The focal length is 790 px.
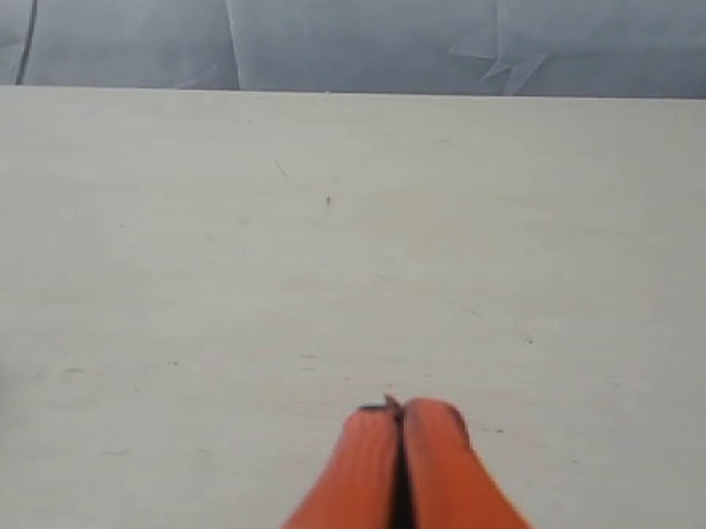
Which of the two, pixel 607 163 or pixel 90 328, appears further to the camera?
pixel 607 163

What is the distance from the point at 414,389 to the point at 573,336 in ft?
0.309

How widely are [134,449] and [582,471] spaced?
0.201m

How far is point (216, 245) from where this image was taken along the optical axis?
0.503 meters

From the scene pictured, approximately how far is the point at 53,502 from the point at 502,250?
0.280 m

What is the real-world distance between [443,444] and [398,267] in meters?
0.374

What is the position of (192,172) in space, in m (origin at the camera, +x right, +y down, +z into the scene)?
(-0.115, -0.066, 0.579)

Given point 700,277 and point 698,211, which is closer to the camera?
point 700,277

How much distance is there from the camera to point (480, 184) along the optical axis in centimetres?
55.1

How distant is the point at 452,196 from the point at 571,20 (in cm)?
27.4

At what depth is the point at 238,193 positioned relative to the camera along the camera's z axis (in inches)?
21.78

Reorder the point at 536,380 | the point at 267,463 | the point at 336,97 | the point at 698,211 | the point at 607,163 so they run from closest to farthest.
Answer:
the point at 267,463 < the point at 536,380 < the point at 698,211 < the point at 607,163 < the point at 336,97

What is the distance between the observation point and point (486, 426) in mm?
370

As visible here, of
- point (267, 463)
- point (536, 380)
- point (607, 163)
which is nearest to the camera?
point (267, 463)

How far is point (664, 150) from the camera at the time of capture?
1.912 ft

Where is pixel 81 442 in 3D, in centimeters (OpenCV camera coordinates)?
(-12.3, 8.1, 37.5)

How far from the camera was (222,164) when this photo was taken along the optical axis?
58.8cm

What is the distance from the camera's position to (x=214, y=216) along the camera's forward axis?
531 mm

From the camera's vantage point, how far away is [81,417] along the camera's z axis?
0.388 m

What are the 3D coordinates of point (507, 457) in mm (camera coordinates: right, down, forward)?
(69, 87, 355)

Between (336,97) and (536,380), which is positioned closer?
(536,380)

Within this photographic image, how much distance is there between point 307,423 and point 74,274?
19.1 centimetres

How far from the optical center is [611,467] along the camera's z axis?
34.7 centimetres
